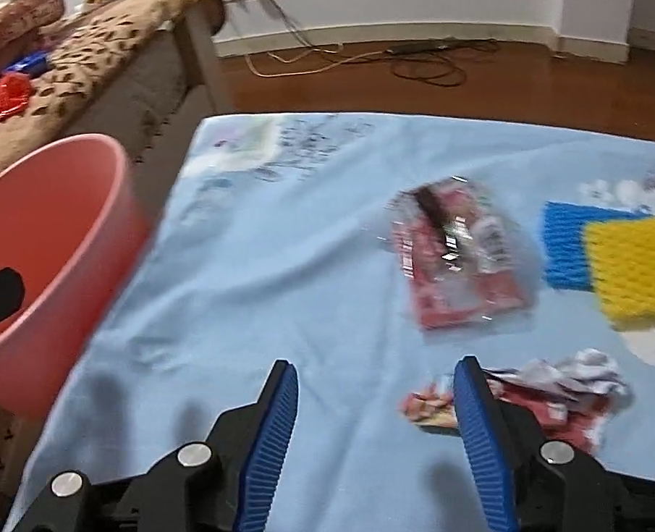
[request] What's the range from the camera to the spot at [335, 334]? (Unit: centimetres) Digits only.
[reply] 21.4
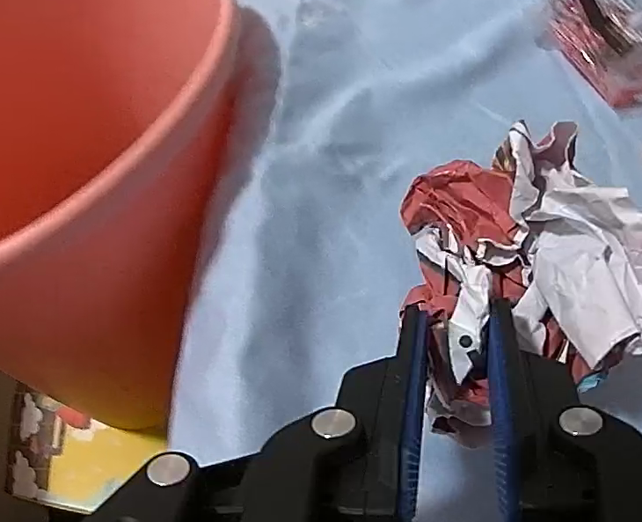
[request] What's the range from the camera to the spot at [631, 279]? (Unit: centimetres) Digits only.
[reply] 10.1
